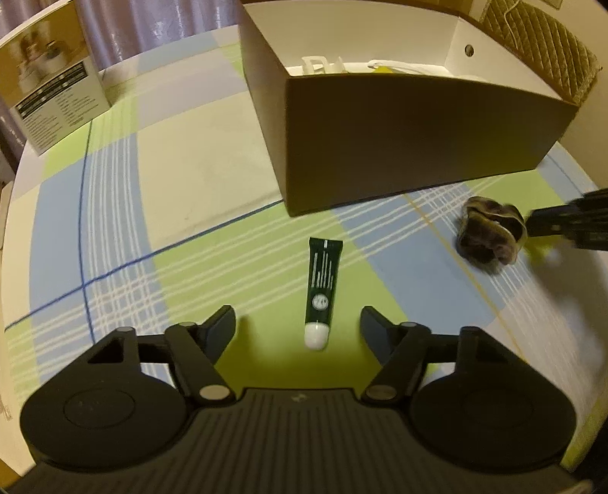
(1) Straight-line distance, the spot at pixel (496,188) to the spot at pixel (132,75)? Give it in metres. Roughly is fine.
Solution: That's roughly 0.54 metres.
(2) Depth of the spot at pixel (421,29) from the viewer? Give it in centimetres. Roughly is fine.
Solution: The spot at pixel (421,29) sits about 31 centimetres away.
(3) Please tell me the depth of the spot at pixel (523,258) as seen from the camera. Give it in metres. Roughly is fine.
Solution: Roughly 0.21 metres from the viewpoint.
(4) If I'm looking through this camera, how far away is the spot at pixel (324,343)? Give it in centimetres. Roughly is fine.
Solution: 17 centimetres or so.
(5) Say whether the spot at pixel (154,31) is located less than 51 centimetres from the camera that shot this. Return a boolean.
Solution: false
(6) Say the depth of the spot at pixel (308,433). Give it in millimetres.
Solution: Close to 49 millimetres.
